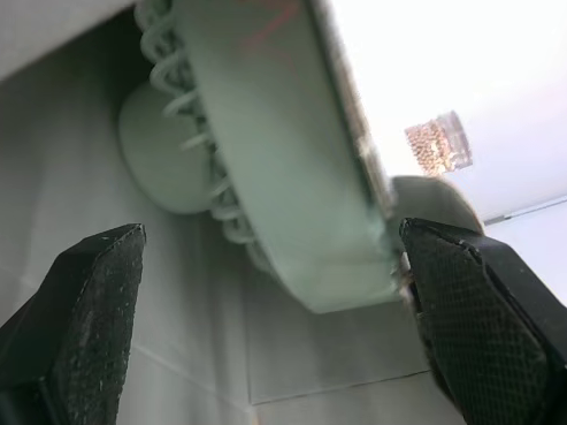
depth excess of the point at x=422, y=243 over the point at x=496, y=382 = 2.4 cm
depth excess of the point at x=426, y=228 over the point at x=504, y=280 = 2.5 cm
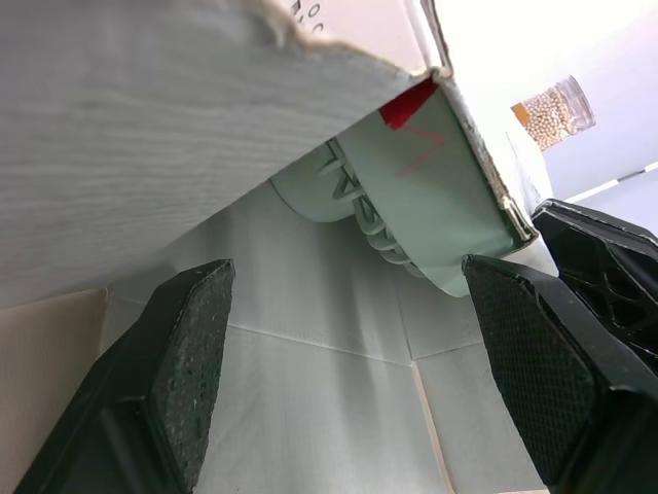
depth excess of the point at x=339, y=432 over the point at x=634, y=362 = 6.9 cm
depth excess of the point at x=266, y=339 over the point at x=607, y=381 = 6.1 cm
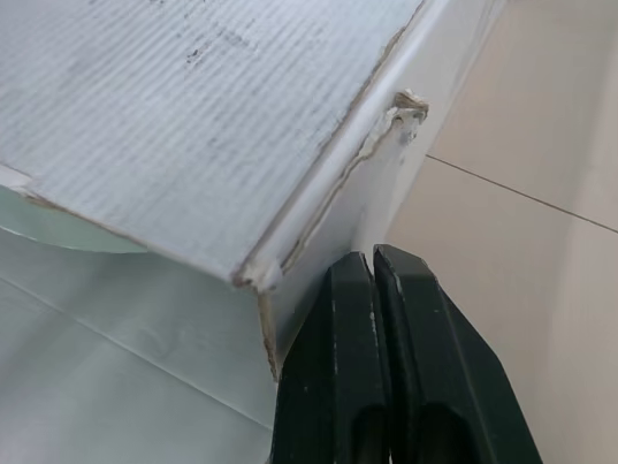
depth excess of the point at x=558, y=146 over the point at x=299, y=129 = 11.6 cm
